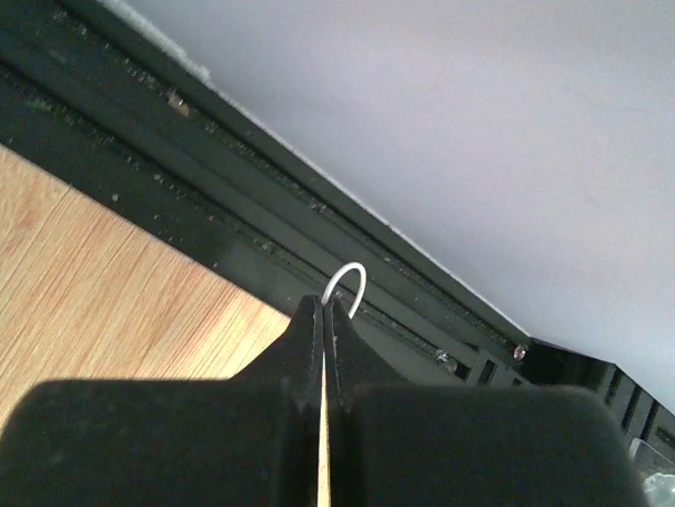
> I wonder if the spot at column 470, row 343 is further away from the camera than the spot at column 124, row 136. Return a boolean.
True
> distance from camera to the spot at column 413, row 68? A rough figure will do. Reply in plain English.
Looking through the camera, the spot at column 413, row 68 is about 5 in away.
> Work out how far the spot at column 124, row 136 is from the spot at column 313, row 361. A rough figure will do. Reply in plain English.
The 3D distance between the spot at column 124, row 136 and the spot at column 313, row 361 comes to 5 in.
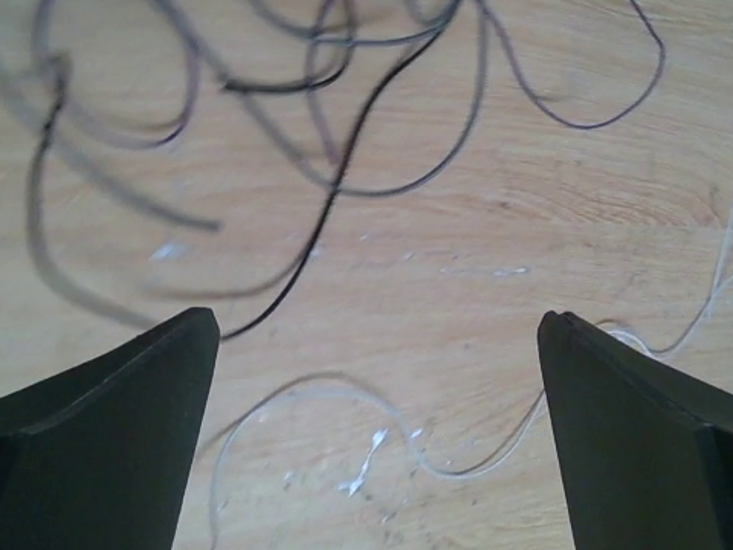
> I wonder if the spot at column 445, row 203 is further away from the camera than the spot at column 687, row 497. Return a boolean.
True
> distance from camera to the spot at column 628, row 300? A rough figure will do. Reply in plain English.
Looking through the camera, the spot at column 628, row 300 is about 16 in away.
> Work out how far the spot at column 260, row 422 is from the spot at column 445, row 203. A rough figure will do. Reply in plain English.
The 3D distance between the spot at column 260, row 422 and the spot at column 445, row 203 comes to 6 in.
